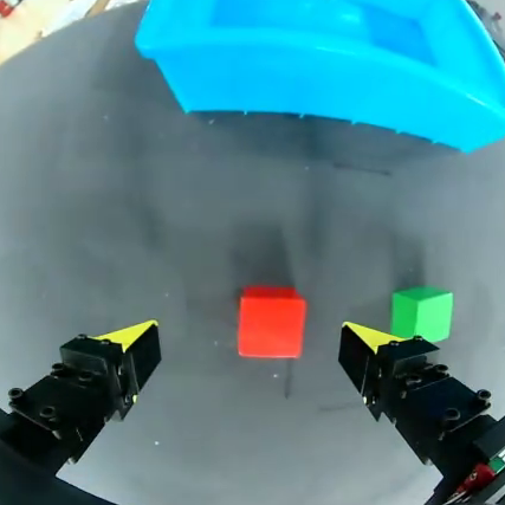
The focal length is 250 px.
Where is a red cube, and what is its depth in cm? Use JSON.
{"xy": [271, 311], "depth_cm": 11.0}
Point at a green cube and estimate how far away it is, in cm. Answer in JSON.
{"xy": [421, 310], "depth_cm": 11.0}
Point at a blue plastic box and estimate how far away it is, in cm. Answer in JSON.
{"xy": [345, 32], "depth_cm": 14.2}
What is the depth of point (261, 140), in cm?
14.1
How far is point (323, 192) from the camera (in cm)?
14.0
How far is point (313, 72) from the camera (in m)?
0.093
